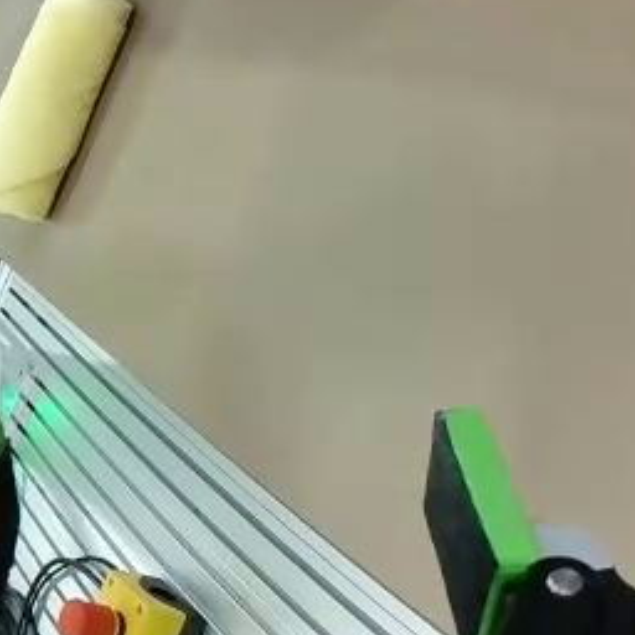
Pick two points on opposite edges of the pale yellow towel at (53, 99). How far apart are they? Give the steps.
True size ≈ 7.8 cm
Edge pixels: (8, 82), (91, 115)
Size in the image = √((91 − 8)² + (115 − 82)²) = 89 px
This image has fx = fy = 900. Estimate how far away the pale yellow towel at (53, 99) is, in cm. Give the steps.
Distance from the camera = focal length × true size ÷ size in the image = 900 × 7.8 ÷ 89 = 78.9 cm
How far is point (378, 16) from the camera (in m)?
0.52
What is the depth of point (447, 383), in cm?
40.0
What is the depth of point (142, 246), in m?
0.64
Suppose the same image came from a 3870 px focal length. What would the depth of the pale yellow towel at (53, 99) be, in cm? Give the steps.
Distance from the camera = focal length × true size ÷ size in the image = 3870 × 7.8 ÷ 89 = 339.2 cm
